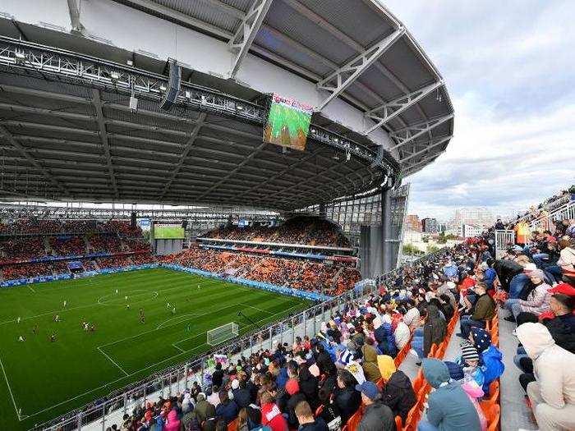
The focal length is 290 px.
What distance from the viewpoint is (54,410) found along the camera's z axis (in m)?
12.6

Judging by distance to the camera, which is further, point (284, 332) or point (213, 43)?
point (284, 332)

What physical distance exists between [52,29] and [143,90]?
296 centimetres

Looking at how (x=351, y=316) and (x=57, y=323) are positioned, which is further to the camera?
(x=57, y=323)

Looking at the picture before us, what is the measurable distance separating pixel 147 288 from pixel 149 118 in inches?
1076

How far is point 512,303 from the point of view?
240 inches

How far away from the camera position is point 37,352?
1831 centimetres

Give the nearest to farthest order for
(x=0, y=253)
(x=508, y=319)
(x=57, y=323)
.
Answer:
(x=508, y=319) < (x=57, y=323) < (x=0, y=253)

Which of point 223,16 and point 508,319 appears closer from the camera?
point 508,319

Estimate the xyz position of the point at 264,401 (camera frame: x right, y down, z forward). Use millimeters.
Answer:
(-368, 2928, 4578)

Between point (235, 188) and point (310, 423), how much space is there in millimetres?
32306

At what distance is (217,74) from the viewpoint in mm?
11445

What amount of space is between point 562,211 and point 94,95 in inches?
856

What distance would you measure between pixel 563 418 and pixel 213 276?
44.5 meters

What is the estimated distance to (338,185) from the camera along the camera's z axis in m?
34.4

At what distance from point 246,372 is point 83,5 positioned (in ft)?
40.9

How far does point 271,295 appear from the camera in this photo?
3300 cm

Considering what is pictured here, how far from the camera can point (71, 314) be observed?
85.2ft

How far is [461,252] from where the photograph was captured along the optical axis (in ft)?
64.9

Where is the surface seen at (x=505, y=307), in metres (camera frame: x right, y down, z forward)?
(5.02, 2.12, 6.71)

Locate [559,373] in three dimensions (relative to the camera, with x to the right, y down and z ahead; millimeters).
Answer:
(2353, 1363, 2520)

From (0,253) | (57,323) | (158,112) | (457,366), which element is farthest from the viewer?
(0,253)

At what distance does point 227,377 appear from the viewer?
370 inches
